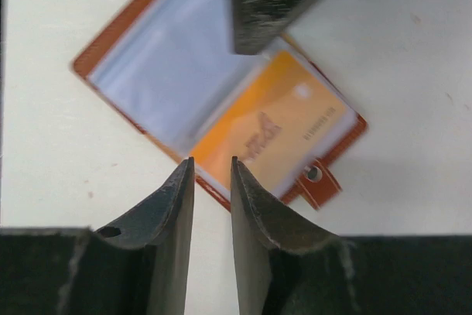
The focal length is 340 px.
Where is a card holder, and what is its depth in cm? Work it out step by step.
Location: (201, 96)
Edges: (132, 1), (331, 196)
Size in pixels = √((331 − 132)² + (196 − 1)²) = 279 px
Real size ≈ 16.9 cm
Depth = focal length × real size / size in pixels = 340 × 16.9 / 279 = 20.6 cm
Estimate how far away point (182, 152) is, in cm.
20.5
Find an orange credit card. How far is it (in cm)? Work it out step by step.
Location: (285, 111)
Edges: (222, 184), (316, 77)
Size in pixels = √((316 − 222)² + (184 − 77)²) = 142 px
Real size ≈ 8.6 cm
Depth = focal length × real size / size in pixels = 340 × 8.6 / 142 = 20.6 cm
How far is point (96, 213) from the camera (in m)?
0.214
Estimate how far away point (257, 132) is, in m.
0.203
